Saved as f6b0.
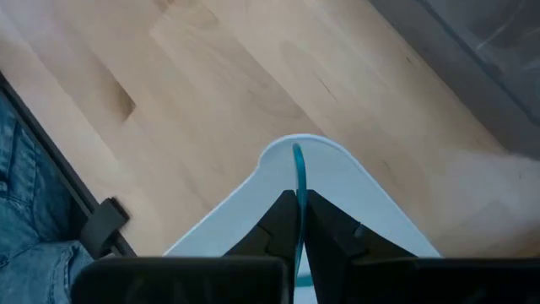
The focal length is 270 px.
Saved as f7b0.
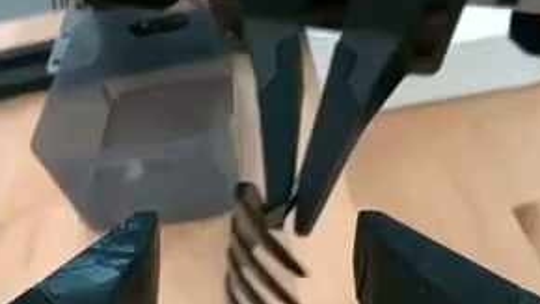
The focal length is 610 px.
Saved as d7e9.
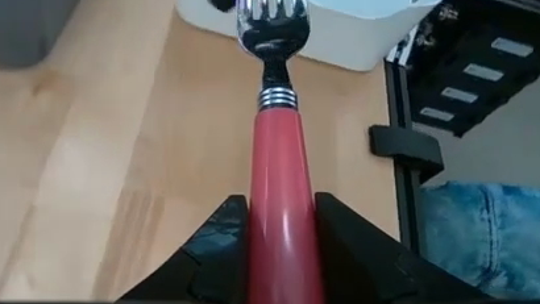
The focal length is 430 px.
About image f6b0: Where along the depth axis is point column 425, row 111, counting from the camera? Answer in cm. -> ~15.1 cm.
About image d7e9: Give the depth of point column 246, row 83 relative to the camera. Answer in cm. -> ~32.7 cm.
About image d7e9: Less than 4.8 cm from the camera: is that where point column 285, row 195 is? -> Nope.
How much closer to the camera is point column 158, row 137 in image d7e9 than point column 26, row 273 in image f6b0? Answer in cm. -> 23.9 cm.
